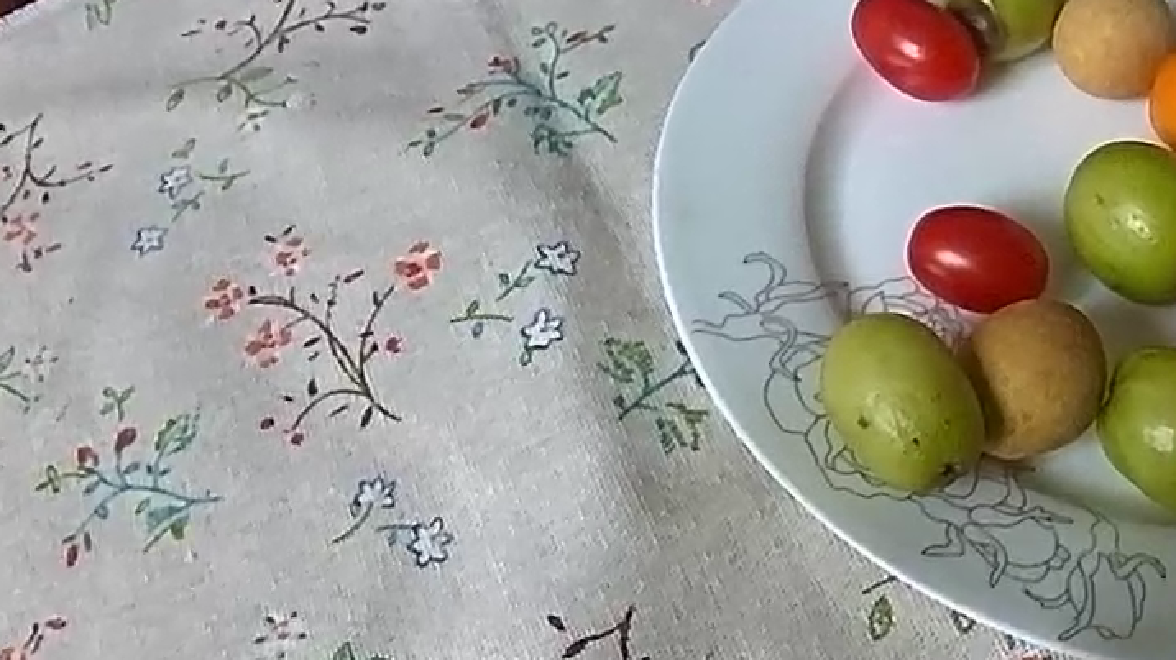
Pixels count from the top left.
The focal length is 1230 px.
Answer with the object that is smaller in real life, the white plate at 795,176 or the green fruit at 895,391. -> green fruit
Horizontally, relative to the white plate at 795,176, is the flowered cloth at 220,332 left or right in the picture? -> left
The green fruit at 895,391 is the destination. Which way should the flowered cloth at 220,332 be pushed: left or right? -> right
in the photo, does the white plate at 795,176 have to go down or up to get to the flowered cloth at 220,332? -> down
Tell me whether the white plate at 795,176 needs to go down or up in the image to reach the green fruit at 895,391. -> down
